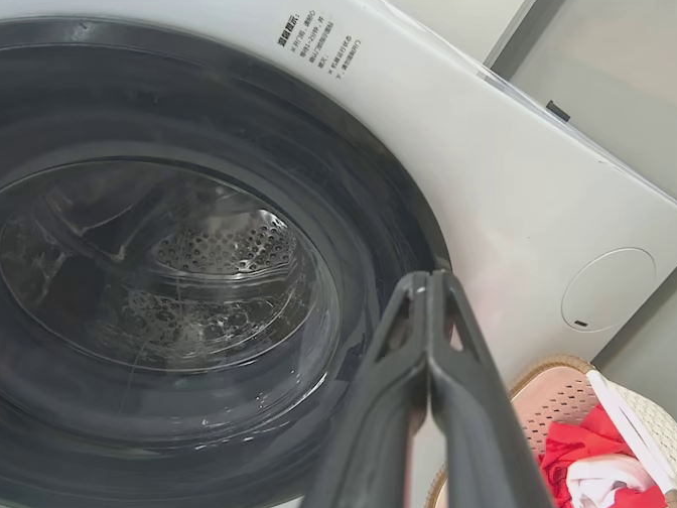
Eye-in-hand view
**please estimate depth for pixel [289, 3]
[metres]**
0.323 metres

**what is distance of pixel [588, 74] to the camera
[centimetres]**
77.8 centimetres

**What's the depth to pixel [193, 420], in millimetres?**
538 millimetres

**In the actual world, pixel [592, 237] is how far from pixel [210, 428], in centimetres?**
42.7 centimetres

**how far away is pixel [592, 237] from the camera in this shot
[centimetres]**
43.3 centimetres

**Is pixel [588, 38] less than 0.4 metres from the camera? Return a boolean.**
false

